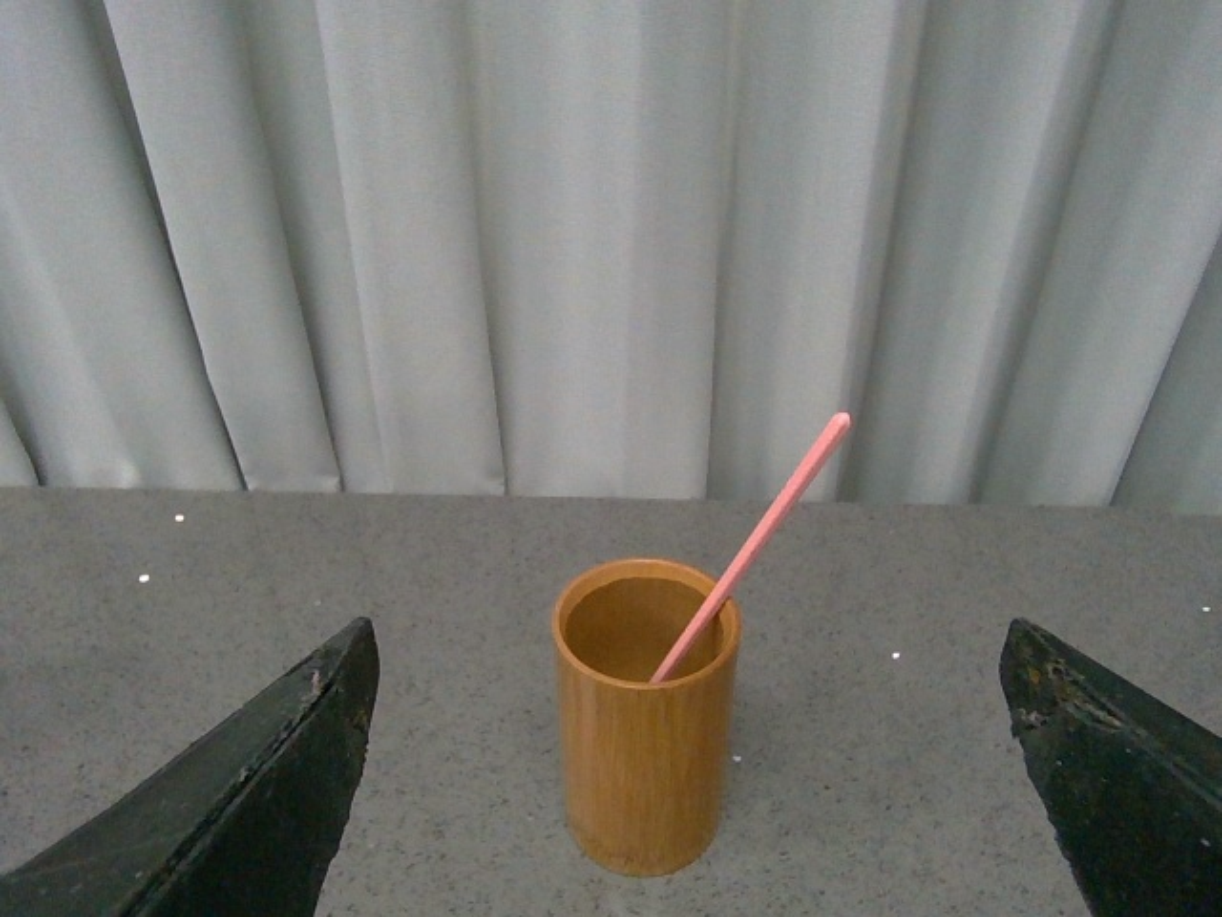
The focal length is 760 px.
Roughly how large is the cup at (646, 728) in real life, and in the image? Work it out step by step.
Physical size ~ 14.7 cm
Edges: (646, 560), (646, 874)
Size in pixels = 874 - 560 = 314 px
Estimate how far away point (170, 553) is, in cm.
57.2
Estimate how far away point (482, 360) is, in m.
0.58
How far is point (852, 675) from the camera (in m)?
0.47
